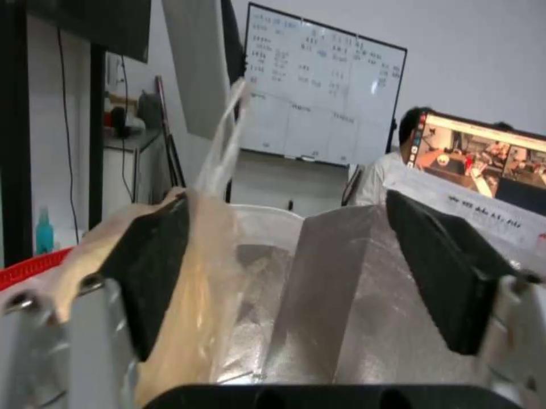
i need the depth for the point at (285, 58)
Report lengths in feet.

8.4 ft

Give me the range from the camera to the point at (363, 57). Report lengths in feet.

9.0 ft

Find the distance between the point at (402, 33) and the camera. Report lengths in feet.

9.4 ft

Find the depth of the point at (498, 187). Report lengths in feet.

3.5 ft

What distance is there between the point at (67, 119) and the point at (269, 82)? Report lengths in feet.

6.0 ft

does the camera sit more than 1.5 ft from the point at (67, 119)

yep

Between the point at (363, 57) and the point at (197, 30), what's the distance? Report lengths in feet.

6.2 ft

